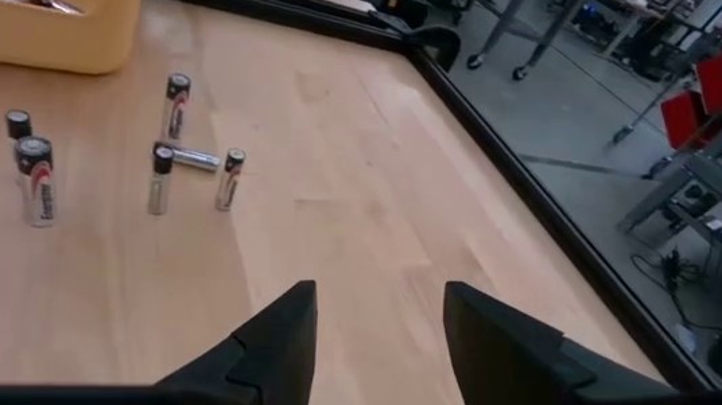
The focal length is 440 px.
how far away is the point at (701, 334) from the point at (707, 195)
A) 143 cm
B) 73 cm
B
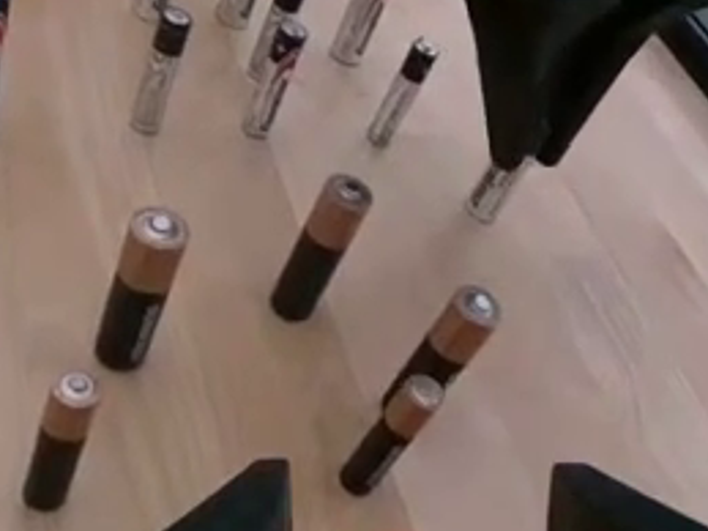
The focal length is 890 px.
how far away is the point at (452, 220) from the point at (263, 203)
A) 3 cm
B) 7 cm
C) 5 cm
B
